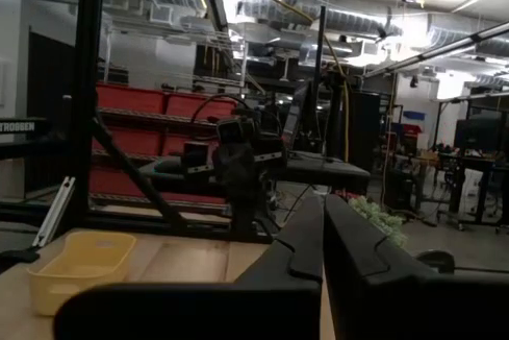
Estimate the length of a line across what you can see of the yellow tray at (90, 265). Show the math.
Real size ≈ 16.0 cm
Edges: (30, 290), (134, 237)
Size in pixels = √((134 - 30)² + (290 - 237)²) = 117 px
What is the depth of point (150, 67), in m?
4.51
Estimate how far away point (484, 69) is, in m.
5.18
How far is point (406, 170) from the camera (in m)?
4.59
